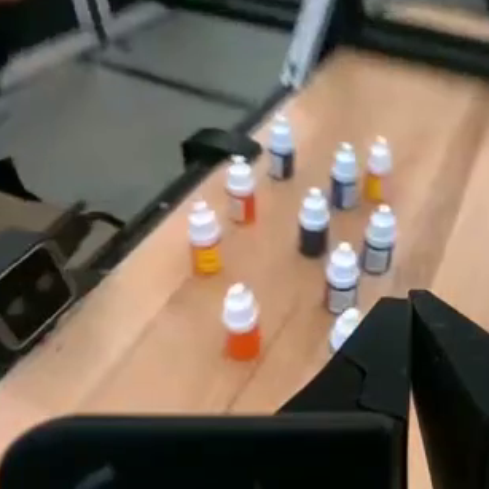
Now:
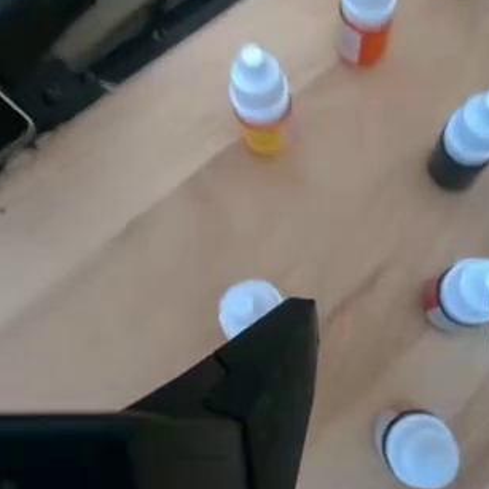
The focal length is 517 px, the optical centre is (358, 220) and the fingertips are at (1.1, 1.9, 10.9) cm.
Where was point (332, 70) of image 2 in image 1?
[231, 228]
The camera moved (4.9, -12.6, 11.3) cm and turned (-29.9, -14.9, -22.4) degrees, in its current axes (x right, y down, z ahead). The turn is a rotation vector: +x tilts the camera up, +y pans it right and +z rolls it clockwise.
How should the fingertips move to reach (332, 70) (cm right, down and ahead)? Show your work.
Same point in image 1: (231, 228)
Lens distortion: small
With the camera's turn undone = (231, 228) rotated by (29.9, 14.9, 22.4) degrees = (424, -87)
Disparity in y = -87 - 70 = -157 px
Pixels from centre = -87 - 220 = -307 px
Depth = (focal length × move down - pixels from centre × move ahead) / disparity = (517 × (-12.6) - (-307) × 11.3) / (-157) = (-6514.2 - (-3469.1)) / (-157) = -3045.1 / (-157) = 19.4 cm
Right of the camera = (x - centre x) × depth / focal length = (332 - 358) × 19.4 / 517 = -1.0 cm
Down from the camera = (y - centre y) × depth / focal length = (70 - 220) × 19.4 / 517 = -5.6 cm
From the fingertips = (right, down, depth) - fingertips = (-1.0, -5.6, 19.4) - (1.1, 1.9, 10.9) = (-2.1, -7.5, 8.5) cm
Between the fingers? no
